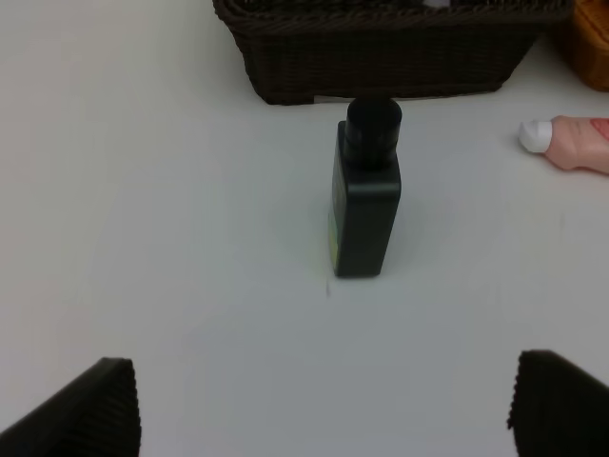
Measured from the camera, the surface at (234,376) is 37.7 cm away.
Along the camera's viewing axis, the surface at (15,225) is 43.7 cm out.
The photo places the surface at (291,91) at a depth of 51.7 cm.
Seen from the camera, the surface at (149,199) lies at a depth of 45.9 cm.
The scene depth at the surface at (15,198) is 45.1 cm.
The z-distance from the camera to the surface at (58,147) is 48.6 cm.
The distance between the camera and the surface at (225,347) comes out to 38.8 cm.
